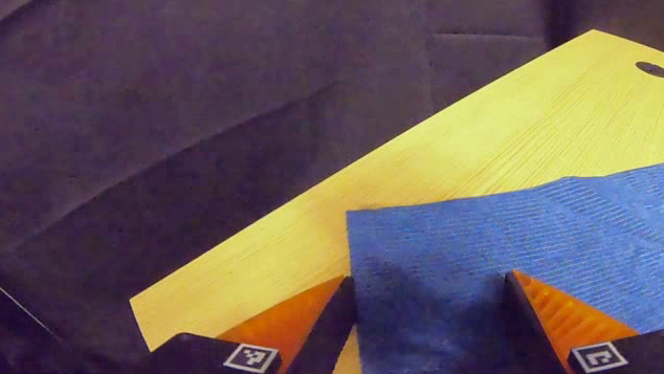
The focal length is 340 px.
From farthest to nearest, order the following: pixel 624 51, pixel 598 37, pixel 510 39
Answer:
pixel 510 39
pixel 598 37
pixel 624 51

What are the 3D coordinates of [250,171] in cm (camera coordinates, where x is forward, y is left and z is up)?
(59.2, 14.8, 3.0)

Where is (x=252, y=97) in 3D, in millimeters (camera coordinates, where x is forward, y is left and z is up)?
(525, 136, 160)

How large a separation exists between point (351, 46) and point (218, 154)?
0.32 m

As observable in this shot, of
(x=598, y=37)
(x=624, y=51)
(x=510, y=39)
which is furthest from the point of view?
(x=510, y=39)

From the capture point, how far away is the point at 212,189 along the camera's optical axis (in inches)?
22.25

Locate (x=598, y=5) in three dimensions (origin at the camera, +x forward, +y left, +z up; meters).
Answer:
(0.364, -0.442, 0.370)

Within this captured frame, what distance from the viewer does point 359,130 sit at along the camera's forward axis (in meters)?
0.68

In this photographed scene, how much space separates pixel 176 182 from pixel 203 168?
5.6 centimetres

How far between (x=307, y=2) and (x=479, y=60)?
1.299ft

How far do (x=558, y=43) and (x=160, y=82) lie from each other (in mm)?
717

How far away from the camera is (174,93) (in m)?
0.45

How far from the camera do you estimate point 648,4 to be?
27.7cm

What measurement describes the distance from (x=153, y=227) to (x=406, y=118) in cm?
59.7

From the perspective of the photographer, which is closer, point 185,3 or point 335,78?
point 185,3

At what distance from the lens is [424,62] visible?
686mm

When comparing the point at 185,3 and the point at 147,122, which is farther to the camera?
the point at 147,122

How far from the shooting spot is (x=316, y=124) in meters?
0.62

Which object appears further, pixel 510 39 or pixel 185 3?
pixel 510 39

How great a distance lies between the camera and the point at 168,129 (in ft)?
1.55

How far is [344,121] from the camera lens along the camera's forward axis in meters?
0.65

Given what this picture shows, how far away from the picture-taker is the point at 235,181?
585 mm

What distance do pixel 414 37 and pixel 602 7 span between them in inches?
15.65
